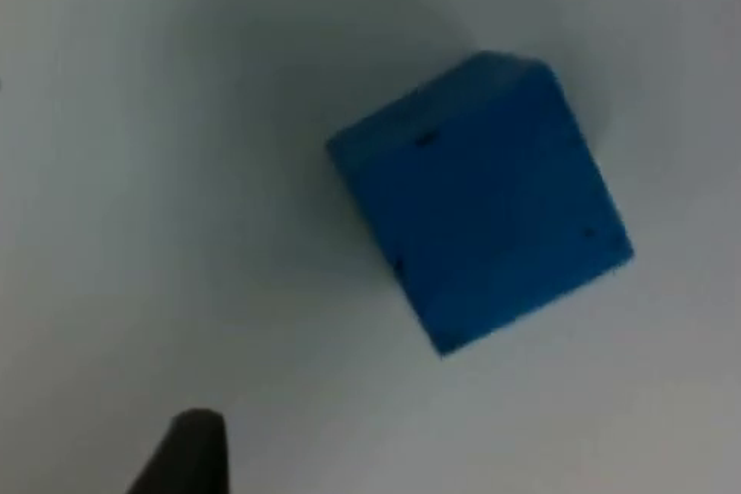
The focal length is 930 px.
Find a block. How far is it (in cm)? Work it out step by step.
Location: (477, 197)
Edge pixels: (380, 248), (584, 140)
Apparent size = sqrt((584 - 380)^2 + (248 - 140)^2) = 231 px
True size: about 4.9 cm
Distance from the camera = focal length * true size / apparent size = 930 * 4.9 / 231 = 19.7 cm
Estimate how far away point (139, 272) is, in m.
0.26
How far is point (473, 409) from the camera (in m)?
0.27
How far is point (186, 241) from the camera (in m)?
0.25
